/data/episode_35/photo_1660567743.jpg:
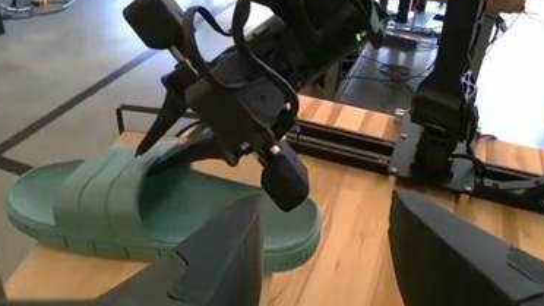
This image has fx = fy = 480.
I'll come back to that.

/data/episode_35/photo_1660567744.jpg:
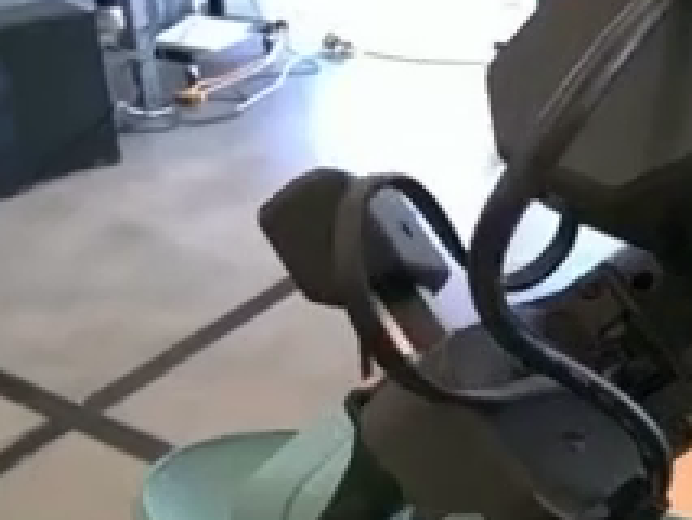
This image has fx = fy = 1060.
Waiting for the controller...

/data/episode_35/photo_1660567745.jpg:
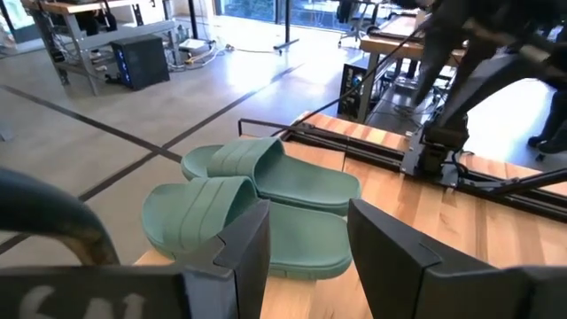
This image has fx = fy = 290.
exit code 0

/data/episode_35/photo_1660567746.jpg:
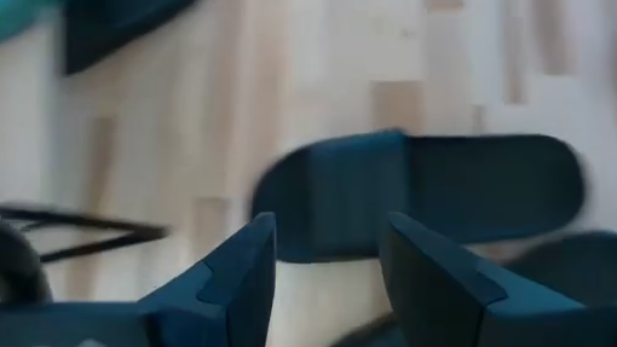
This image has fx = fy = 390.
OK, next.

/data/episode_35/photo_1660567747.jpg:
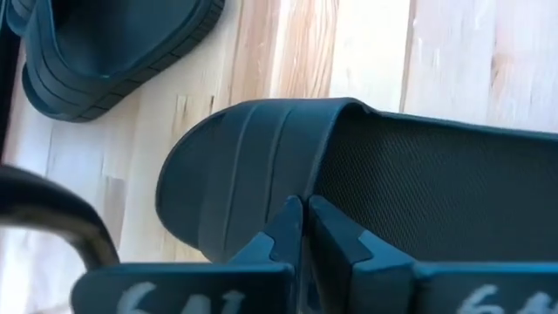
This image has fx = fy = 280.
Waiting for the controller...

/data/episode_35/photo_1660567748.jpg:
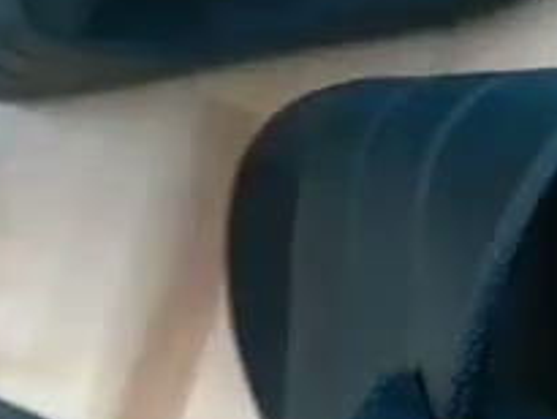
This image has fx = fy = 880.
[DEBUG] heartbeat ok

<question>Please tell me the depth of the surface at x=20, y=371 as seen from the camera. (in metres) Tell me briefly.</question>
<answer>The camera depth at the surface at x=20, y=371 is 0.34 m.</answer>
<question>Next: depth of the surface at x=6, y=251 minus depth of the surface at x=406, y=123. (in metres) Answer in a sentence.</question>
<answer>The surface at x=6, y=251 is farther from the camera than the surface at x=406, y=123 by 0.22 m.</answer>
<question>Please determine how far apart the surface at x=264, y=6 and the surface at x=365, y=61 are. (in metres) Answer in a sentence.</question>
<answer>In the real scene, the surface at x=264, y=6 and the surface at x=365, y=61 are separated by 0.04 m, point to point.</answer>
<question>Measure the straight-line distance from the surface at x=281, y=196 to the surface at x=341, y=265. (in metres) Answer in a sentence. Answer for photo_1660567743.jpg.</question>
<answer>The Euclidean distance from the surface at x=281, y=196 to the surface at x=341, y=265 measures 0.28 m.</answer>
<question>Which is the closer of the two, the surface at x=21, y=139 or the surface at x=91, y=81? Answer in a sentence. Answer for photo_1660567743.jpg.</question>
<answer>Comparing the surface at x=21, y=139 with the surface at x=91, y=81, the nearer to the camera is the surface at x=21, y=139.</answer>
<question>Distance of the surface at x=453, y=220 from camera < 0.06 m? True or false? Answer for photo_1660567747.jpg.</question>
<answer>False</answer>
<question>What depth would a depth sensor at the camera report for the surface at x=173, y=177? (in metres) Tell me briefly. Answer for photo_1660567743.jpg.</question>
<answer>The surface at x=173, y=177 sits 0.43 m from the camera.</answer>
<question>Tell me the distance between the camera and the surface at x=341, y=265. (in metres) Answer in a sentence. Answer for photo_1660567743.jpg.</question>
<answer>Relative to the camera, the surface at x=341, y=265 sits at a depth of 0.60 m.</answer>
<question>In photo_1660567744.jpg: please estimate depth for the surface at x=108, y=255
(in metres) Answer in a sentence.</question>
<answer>The range from the camera to the surface at x=108, y=255 is 3.20 m.</answer>
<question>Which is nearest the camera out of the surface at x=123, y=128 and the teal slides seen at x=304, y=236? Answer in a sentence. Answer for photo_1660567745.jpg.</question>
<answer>When the surface at x=123, y=128 and the teal slides seen at x=304, y=236 are compared by distance to the camera, the closer is the teal slides seen at x=304, y=236.</answer>
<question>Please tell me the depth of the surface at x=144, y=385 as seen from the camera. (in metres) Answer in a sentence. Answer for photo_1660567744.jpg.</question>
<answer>The camera sees the surface at x=144, y=385 at a depth of 2.54 m.</answer>
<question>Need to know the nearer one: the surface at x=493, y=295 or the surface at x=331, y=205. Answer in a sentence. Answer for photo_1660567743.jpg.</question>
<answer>Between the surface at x=493, y=295 and the surface at x=331, y=205, the one closer to the camera is the surface at x=493, y=295.</answer>
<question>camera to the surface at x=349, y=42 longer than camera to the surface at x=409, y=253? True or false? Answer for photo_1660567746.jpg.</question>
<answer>True</answer>
